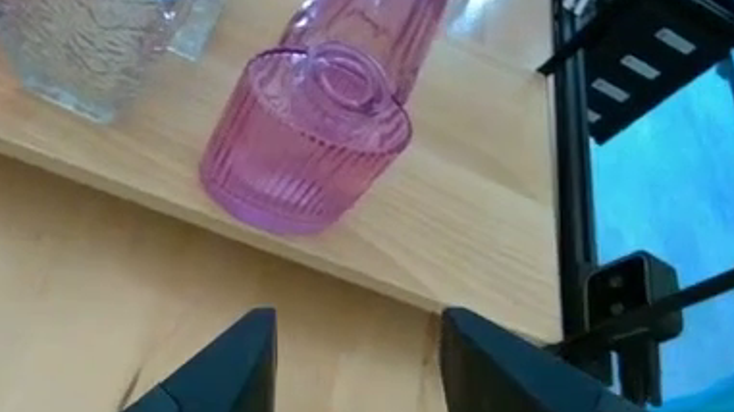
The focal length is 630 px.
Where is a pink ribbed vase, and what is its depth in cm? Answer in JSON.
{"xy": [313, 133], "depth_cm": 22.2}
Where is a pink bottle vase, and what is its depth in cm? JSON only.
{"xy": [376, 6], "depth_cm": 25.9}
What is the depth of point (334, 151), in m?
0.226
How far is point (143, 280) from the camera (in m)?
0.290
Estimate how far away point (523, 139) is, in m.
0.375
